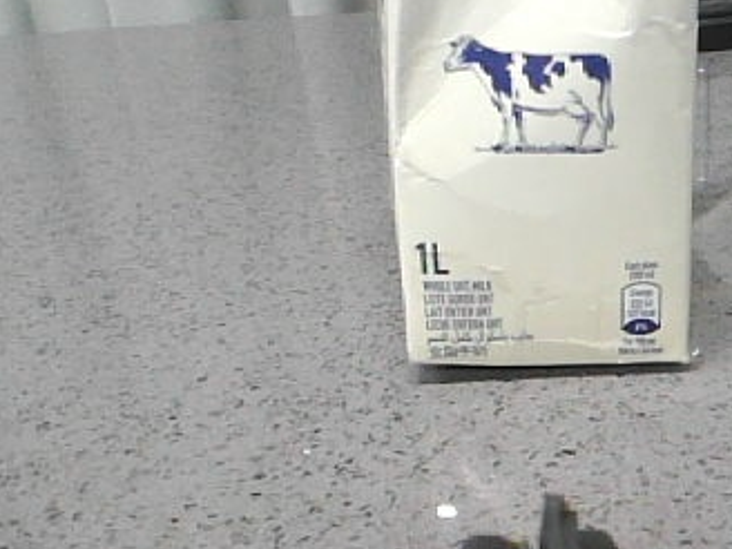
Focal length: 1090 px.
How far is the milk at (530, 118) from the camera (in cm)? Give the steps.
Physical size ≈ 7.2 cm
Endpoints: (386, 121), (692, 115)
Size in pixels = sqrt((692 - 386)^2 + (121 - 115)^2) = 306 px
Distance = focal length * physical size / size in pixels = 1090 * 7.2 / 306 = 25.6 cm
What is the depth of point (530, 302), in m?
0.277
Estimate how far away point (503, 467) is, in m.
0.256
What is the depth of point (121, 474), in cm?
26.4
